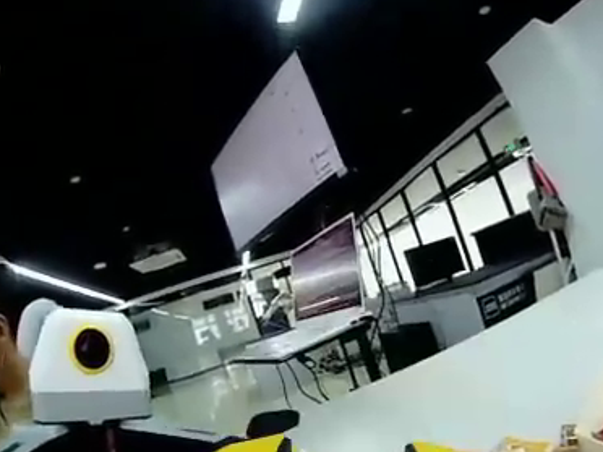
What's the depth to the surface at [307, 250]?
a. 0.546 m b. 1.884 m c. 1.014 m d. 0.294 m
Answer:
c. 1.014 m
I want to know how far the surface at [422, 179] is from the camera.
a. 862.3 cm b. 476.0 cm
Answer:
b. 476.0 cm
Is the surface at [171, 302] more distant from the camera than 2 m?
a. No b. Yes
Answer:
b. Yes
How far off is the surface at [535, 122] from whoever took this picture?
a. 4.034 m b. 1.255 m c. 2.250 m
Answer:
c. 2.250 m
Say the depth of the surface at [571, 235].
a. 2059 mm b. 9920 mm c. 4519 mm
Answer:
a. 2059 mm
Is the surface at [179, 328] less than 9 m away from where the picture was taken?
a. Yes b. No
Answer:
a. Yes
